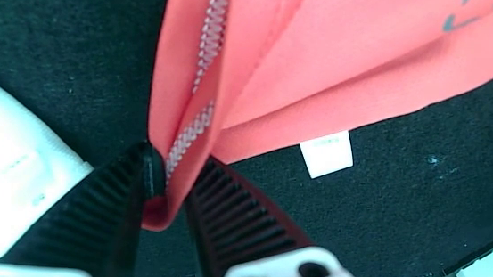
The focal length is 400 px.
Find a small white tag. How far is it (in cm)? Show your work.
Location: (324, 153)
Edges: (305, 161), (350, 149)
Apparent size = √((350 − 305)² + (161 − 149)²) = 47 px
Actual size ≈ 2.1 cm
Distance from the camera = focal length × actual size / apparent size = 400 × 2.1 / 47 = 17.9 cm
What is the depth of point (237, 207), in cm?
10.0
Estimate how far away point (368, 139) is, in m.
0.181
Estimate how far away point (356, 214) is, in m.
0.218
